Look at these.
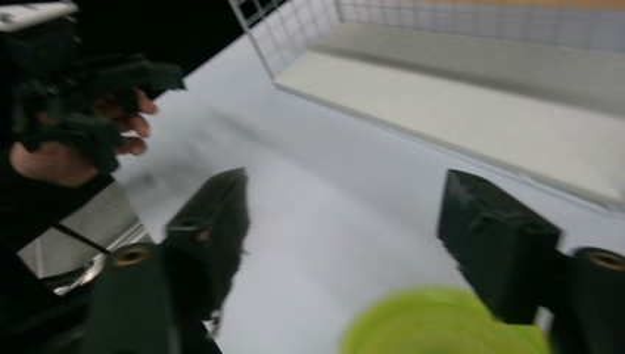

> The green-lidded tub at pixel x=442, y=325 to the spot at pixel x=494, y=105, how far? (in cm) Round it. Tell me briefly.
roughly 22 centimetres
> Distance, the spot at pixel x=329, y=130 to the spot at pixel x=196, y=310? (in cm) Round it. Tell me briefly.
Approximately 31 centimetres.
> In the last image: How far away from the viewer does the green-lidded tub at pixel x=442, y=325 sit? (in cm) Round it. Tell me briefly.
16 centimetres or so.
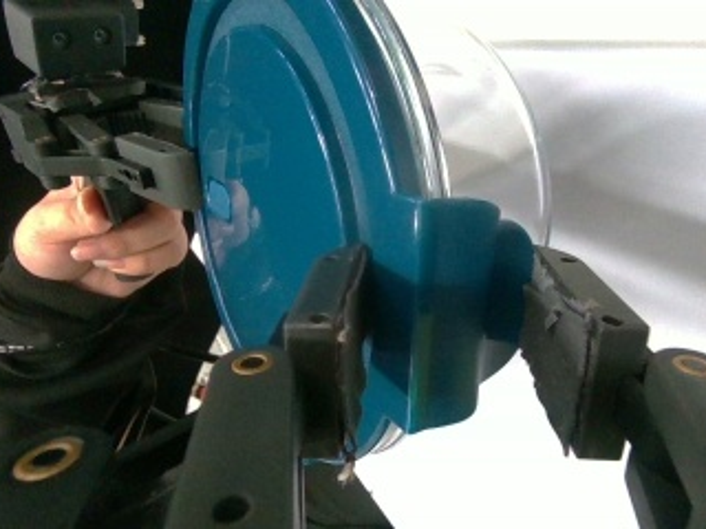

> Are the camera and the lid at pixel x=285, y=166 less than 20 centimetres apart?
Yes
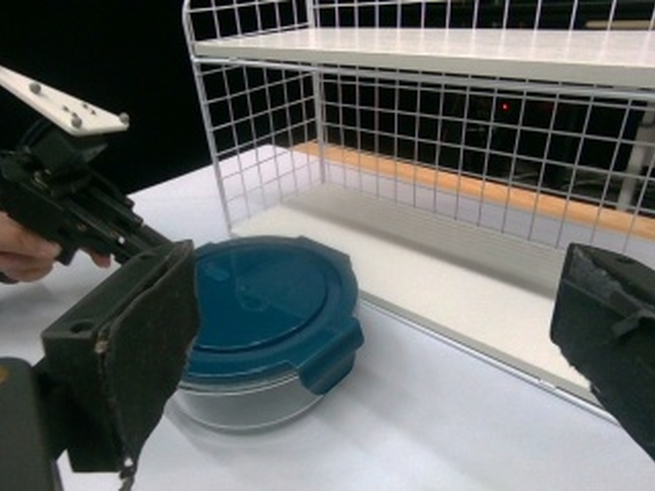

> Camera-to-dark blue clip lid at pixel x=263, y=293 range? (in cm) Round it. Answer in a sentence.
The camera is 28 centimetres from the dark blue clip lid at pixel x=263, y=293.
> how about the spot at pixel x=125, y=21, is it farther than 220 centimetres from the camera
No
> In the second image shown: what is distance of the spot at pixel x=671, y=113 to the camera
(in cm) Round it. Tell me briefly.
Close to 19 centimetres.
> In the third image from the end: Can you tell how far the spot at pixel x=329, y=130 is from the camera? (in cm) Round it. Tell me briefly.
37 centimetres or so.
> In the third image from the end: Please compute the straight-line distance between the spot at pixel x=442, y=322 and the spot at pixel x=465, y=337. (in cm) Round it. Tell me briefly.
The distance is about 1 centimetre.
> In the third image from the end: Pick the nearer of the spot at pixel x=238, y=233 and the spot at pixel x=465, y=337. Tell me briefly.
It looks like the spot at pixel x=238, y=233 is nearer.
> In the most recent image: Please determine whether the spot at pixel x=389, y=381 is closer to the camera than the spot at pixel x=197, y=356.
No
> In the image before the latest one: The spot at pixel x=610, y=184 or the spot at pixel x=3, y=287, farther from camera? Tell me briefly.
The spot at pixel x=3, y=287 is deeper.
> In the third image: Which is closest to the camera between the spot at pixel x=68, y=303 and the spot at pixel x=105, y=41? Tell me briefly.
The spot at pixel x=68, y=303, by the look of it.
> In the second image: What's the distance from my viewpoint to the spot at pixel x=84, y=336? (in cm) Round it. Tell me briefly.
34 centimetres or so.
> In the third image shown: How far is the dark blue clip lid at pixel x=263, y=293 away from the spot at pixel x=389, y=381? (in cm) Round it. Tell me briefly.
Straight line: 11 centimetres.
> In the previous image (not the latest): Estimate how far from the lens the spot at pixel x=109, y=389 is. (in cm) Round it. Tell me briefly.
That's 38 centimetres.
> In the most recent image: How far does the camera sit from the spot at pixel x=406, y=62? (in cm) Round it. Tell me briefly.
26 centimetres, roughly.
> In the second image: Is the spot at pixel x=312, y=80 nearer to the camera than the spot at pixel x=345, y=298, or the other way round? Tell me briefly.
The spot at pixel x=345, y=298.
